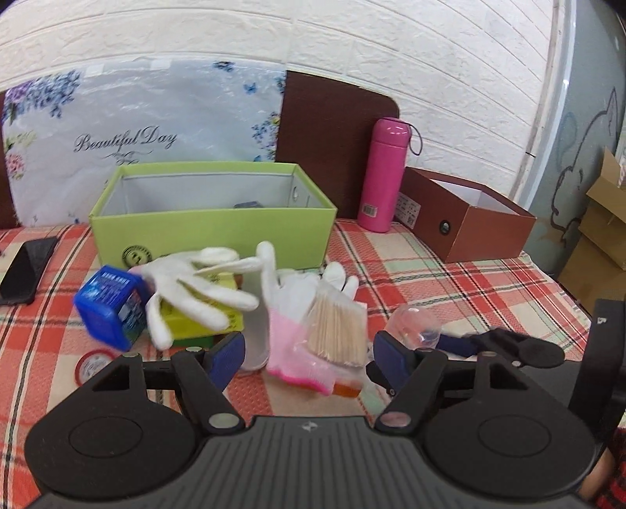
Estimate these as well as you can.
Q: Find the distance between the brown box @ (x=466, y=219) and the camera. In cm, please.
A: 40.6 centimeters
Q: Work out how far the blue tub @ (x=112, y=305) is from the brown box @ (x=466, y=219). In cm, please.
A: 46.9 centimeters
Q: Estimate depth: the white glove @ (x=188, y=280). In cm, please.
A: 21.3 centimeters
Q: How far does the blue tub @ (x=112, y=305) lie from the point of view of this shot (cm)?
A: 19.8 centimeters
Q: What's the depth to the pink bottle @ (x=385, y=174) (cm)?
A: 44.8 centimeters
